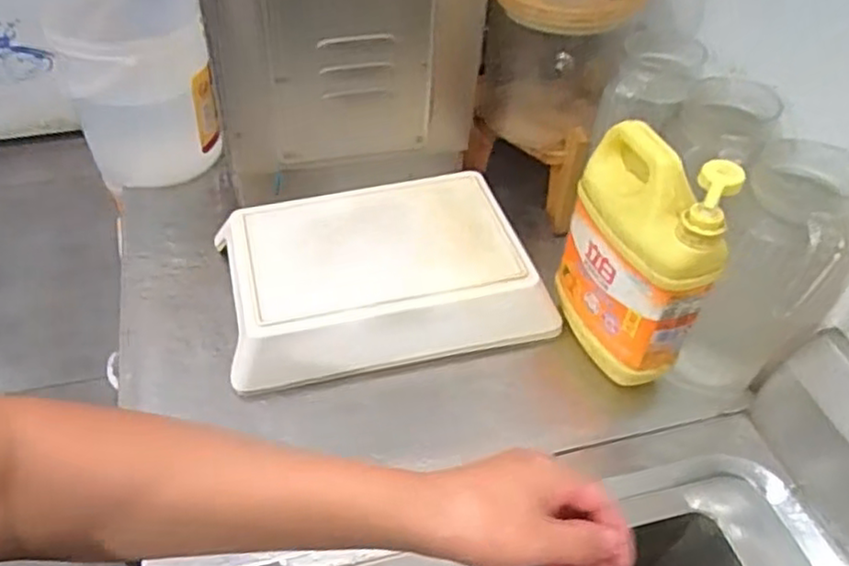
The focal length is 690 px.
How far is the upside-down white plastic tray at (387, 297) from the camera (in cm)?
73.4
